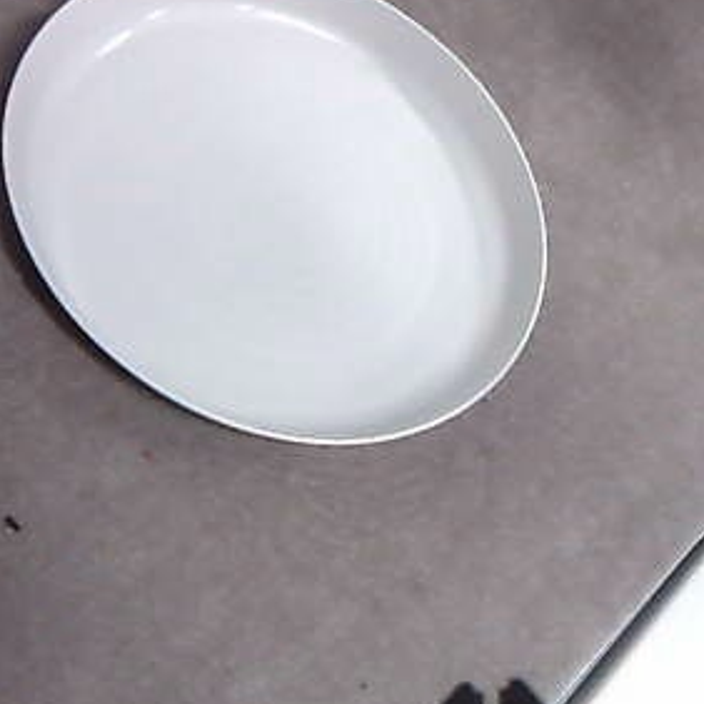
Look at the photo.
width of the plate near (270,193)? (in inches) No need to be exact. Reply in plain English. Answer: The width of the plate near (270,193) is 7 inches.
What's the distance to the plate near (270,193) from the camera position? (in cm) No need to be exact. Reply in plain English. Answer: The estimated depth of the plate near (270,193) from the camera is 40 centimeters.
